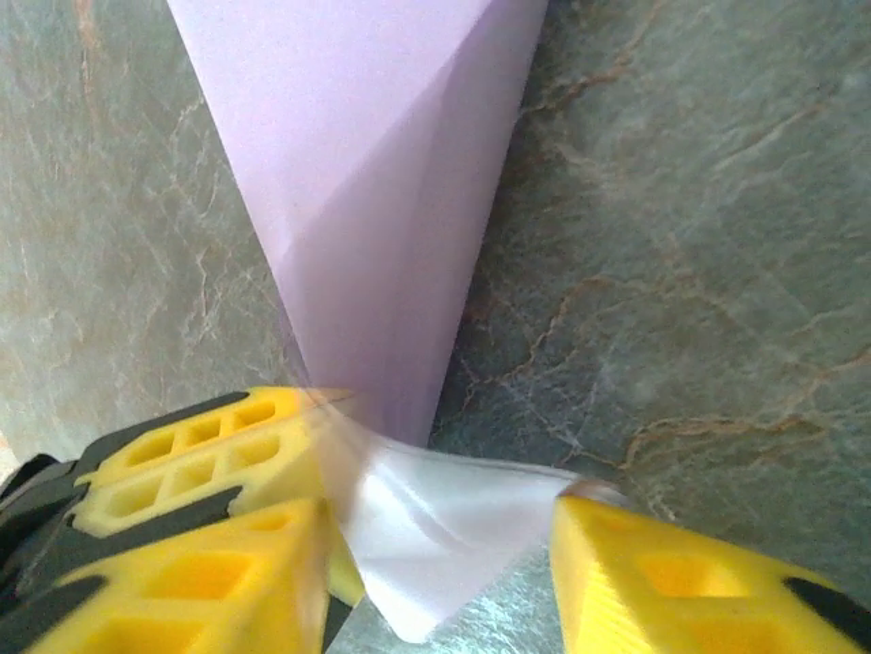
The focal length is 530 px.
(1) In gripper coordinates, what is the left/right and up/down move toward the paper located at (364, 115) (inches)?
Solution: left by 0.6 in; up by 2.5 in
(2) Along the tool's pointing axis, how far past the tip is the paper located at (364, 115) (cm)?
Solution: 3.5 cm
